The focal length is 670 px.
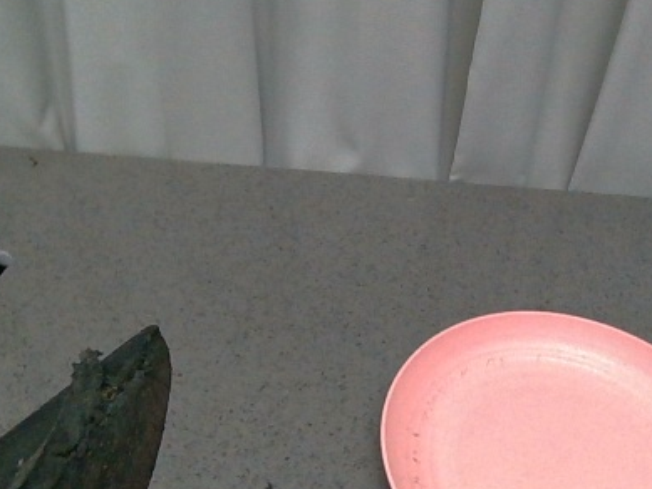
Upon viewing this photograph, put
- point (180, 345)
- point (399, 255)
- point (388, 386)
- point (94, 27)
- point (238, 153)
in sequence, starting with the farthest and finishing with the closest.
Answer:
point (238, 153)
point (94, 27)
point (399, 255)
point (180, 345)
point (388, 386)

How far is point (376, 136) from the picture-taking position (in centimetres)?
68.7

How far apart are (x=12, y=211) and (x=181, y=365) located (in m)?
0.279

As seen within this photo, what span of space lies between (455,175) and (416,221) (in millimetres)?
90

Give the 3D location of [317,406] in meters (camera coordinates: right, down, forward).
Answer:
(-0.005, 0.107, 0.449)

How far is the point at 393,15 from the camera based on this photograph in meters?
0.611

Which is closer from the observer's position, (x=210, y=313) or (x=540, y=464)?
(x=540, y=464)

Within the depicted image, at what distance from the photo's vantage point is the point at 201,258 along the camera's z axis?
589 mm

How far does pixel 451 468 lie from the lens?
15.85 inches

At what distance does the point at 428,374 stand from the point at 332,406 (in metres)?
0.067

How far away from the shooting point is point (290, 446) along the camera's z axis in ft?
1.385

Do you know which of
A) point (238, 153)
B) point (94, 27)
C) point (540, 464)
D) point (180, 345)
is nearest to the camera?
point (540, 464)

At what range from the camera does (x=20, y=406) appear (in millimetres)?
455

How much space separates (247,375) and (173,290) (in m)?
0.117

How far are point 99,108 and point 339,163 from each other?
257 mm

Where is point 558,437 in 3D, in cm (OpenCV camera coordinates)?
(14.9, 12.4, 42.0)

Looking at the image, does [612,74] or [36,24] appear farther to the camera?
[36,24]

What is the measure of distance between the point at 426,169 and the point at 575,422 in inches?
13.38

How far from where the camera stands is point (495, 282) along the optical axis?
563mm

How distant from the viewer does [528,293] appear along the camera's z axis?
0.548m

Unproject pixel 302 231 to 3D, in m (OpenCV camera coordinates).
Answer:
(-0.021, -0.012, 0.622)

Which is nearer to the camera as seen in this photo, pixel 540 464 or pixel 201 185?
pixel 540 464

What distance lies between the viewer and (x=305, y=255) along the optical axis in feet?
1.941
